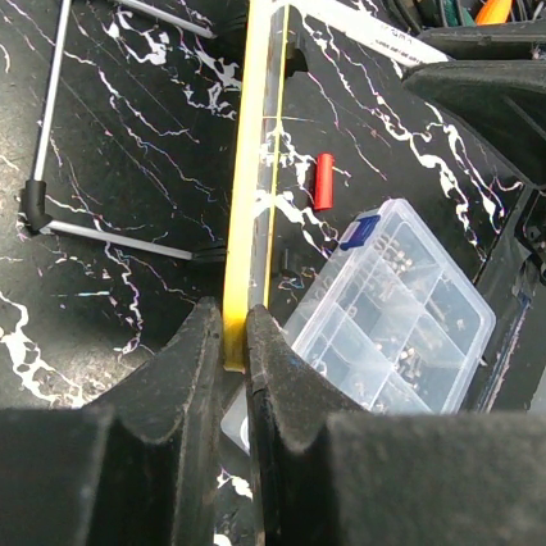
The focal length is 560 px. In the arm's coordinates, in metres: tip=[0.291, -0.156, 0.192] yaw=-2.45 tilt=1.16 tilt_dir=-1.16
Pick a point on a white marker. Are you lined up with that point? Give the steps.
White marker: pixel (365, 30)
Going straight down, the gripper lands at: (58, 330)
Error right in the image ≈ 0.060 m
Error up in the image ≈ 0.106 m
Image right, in the arm's axes = (cos(yaw), sin(yaw)) = (cos(-2.45), sin(-2.45)) = (-0.770, -0.638)
Image up, in the arm's axes = (-sin(yaw), cos(yaw)) = (0.638, -0.770)
Move = error right × image right + error up × image up = 0.060 × (-0.770, -0.638) + 0.106 × (0.638, -0.770) = (0.021, -0.120) m
Target = tip + move = (0.291, -0.156) + (0.021, -0.120) = (0.312, -0.276) m
Length of the move = √(0.021² + (-0.120)²) = 0.122 m
Lined up (within 0.02 m)? 0.122 ≥ 0.02, so no
